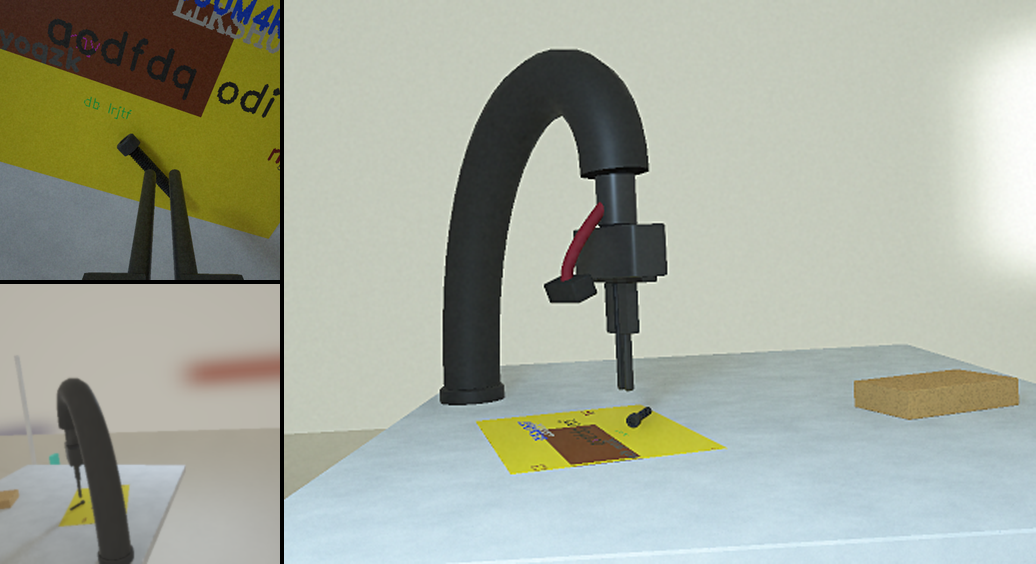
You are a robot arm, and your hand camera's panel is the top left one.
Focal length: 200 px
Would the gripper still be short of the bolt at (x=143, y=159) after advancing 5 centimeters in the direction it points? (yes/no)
No.
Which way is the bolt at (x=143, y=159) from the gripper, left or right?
Left.
